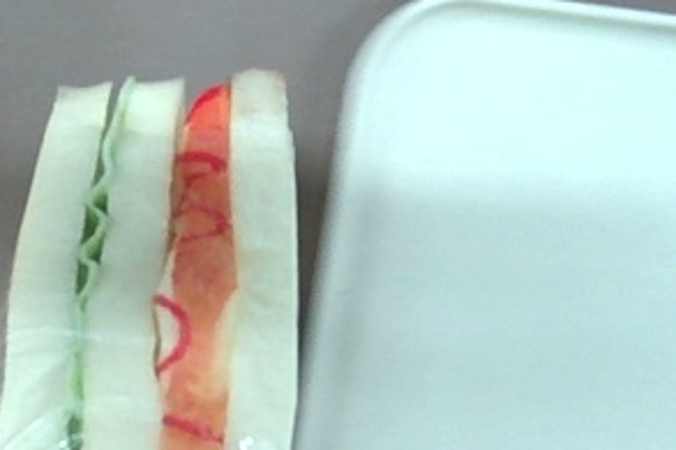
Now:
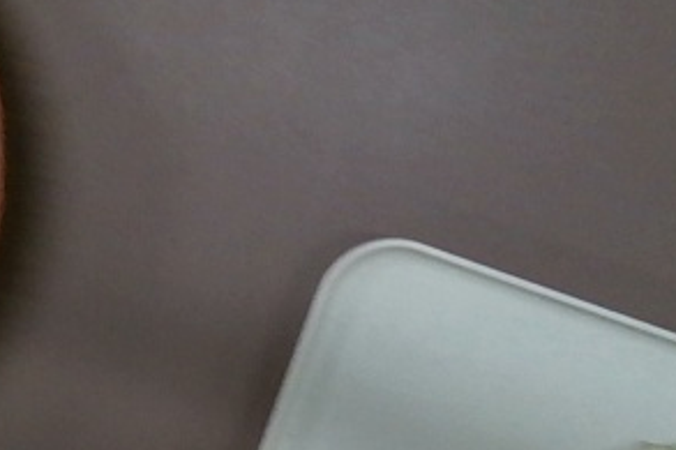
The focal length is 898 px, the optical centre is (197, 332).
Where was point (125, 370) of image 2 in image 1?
hidden
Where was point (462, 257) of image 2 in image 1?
out of view
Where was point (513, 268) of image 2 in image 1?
out of view
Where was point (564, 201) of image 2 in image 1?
out of view
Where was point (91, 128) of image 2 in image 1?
out of view
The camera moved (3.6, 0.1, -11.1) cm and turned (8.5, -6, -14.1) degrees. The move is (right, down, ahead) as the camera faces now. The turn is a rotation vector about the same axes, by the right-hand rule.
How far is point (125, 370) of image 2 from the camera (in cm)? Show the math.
Match in image 1: hidden, so can't triangulate
Depth ≈ 42.5 cm
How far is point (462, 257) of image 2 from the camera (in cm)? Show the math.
Match in image 1: out of view, so can't triangulate
Depth ≈ 38.8 cm
